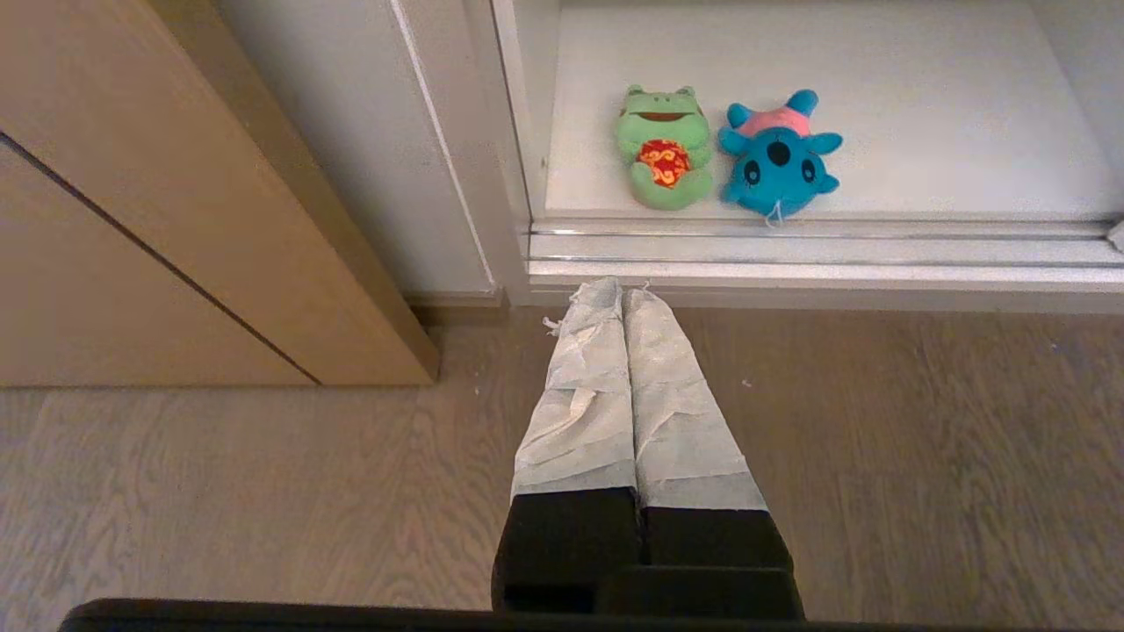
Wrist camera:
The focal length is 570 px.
Q1. the green frog plush how wide
Give it in centimeters.
A1. roughly 13 centimetres

